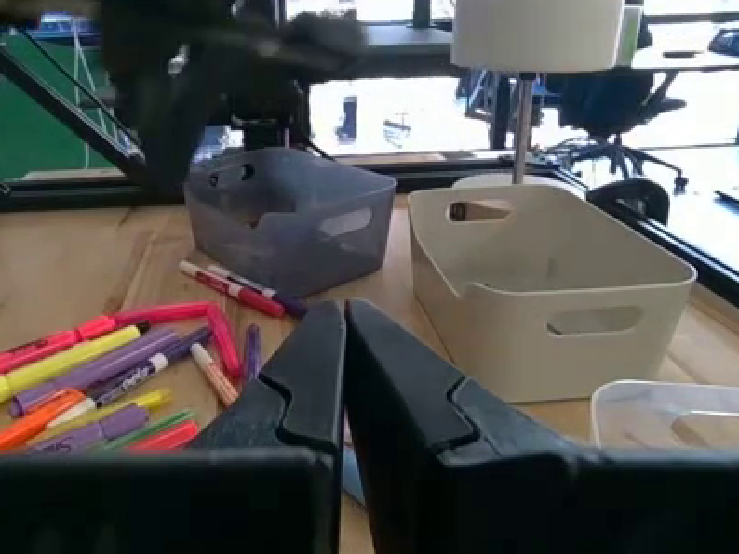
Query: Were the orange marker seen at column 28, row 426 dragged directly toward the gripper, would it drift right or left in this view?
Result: right
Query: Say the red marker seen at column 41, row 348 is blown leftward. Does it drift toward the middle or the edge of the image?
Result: the edge
